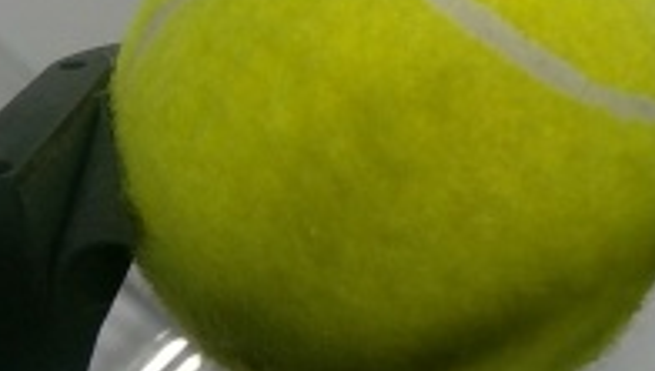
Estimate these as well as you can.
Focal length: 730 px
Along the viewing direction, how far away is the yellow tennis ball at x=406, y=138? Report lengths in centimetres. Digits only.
6.0

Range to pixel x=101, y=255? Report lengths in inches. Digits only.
3.1

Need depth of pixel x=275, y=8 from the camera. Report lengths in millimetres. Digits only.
62

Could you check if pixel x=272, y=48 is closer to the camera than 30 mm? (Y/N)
N

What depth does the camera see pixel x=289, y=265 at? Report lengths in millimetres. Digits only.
67

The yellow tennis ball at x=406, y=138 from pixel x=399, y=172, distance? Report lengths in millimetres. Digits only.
3

